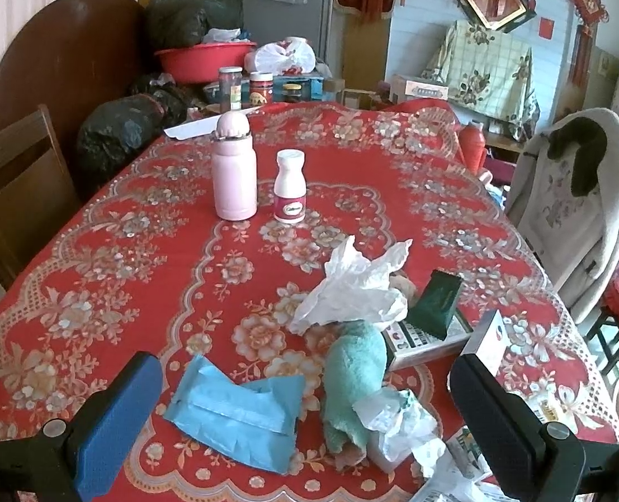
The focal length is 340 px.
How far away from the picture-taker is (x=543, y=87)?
2.432 metres

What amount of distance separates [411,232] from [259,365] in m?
0.340

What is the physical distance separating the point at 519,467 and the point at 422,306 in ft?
0.911

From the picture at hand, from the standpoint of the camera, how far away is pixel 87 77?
101.3cm

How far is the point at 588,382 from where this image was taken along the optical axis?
300mm

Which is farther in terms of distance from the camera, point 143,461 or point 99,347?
point 99,347

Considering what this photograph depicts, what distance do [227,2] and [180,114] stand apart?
0.612 metres

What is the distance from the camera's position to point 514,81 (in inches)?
93.07

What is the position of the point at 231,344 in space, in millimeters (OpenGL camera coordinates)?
(-82, -97, -344)

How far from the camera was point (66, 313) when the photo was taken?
13.76 inches

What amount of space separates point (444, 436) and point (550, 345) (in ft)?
0.694

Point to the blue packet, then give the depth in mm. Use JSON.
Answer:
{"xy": [236, 410], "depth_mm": 258}

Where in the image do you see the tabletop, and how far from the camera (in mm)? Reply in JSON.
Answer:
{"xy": [99, 290], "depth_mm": 389}

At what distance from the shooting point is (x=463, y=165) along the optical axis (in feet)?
2.746

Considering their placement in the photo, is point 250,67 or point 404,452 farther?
point 250,67

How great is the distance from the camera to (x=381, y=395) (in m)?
0.224

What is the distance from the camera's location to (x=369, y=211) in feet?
1.930

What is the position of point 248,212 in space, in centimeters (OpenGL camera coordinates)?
(-9.6, 6.1, -53.8)

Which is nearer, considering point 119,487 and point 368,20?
point 119,487
